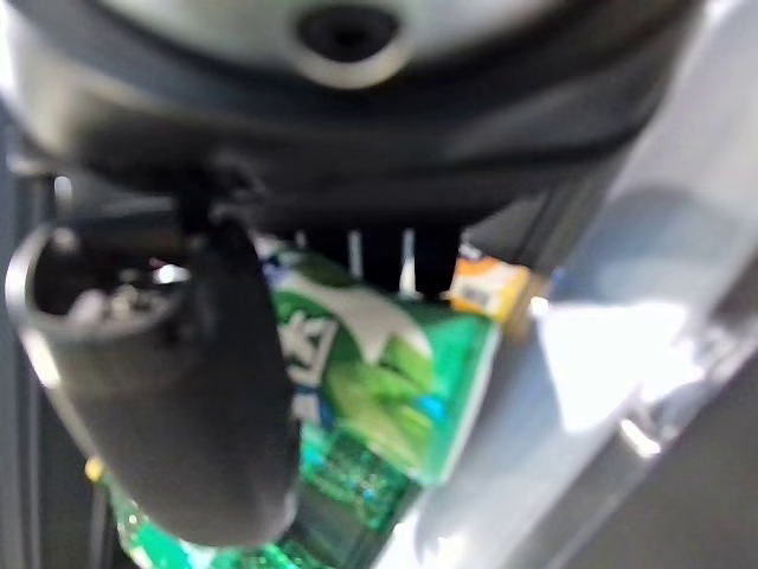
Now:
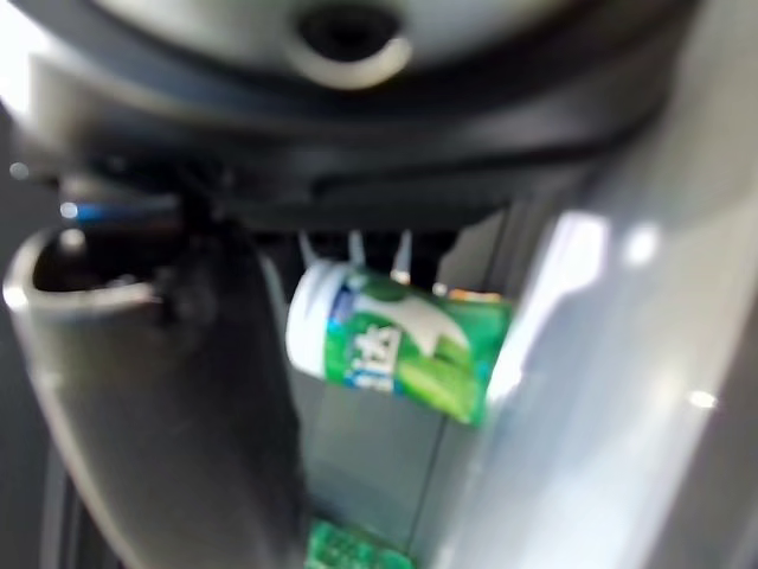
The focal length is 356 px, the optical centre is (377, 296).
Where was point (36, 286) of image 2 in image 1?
on the gripper
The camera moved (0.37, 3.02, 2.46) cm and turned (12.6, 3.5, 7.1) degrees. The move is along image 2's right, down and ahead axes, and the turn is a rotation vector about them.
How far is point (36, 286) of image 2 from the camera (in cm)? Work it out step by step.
Same point in image 1: it moves with the camera, so can't triangulate
Depth by eye ≈ 5.4 cm
